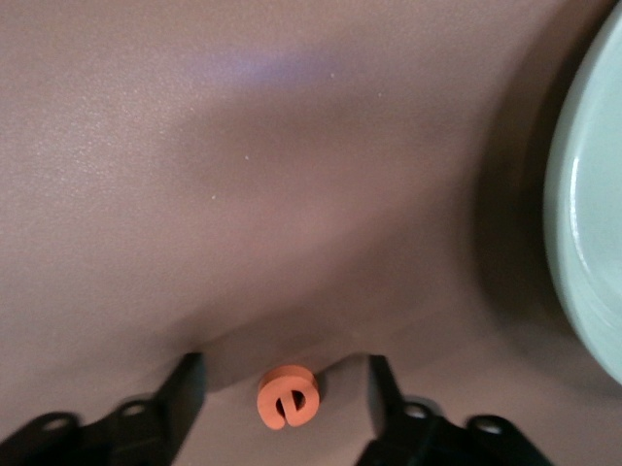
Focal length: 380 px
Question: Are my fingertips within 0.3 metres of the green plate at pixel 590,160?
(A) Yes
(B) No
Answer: (A)

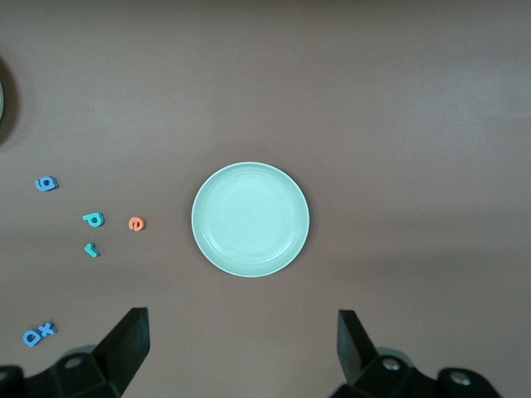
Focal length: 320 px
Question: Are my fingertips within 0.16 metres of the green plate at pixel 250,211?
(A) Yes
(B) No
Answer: (B)

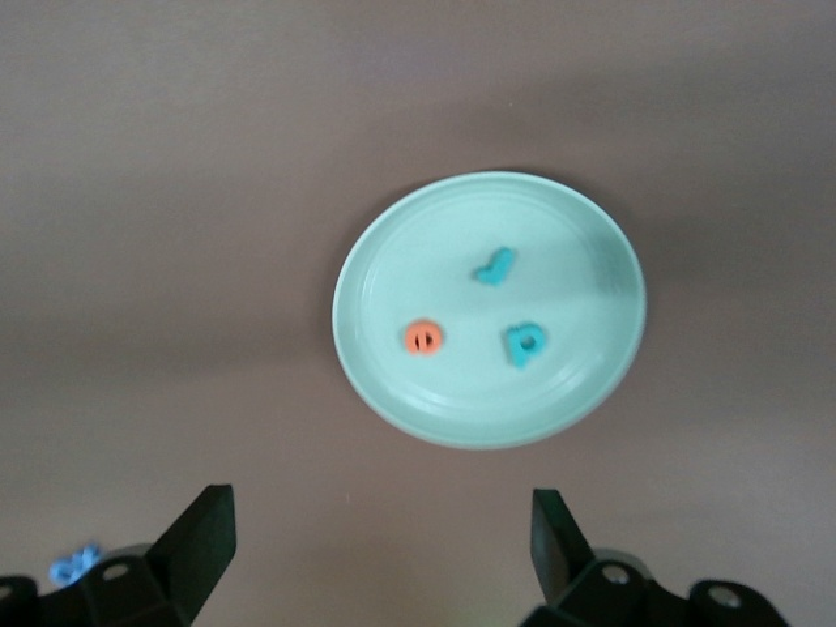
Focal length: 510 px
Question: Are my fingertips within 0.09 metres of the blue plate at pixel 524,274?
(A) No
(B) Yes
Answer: (A)

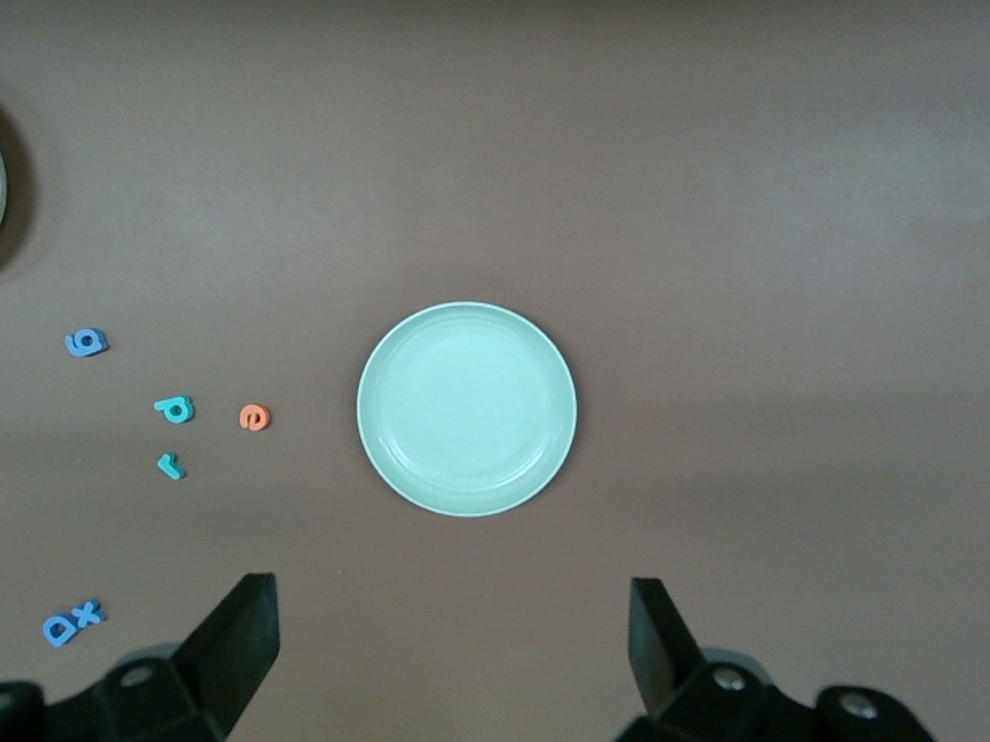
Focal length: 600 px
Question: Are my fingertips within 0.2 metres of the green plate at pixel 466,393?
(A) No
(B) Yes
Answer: (A)

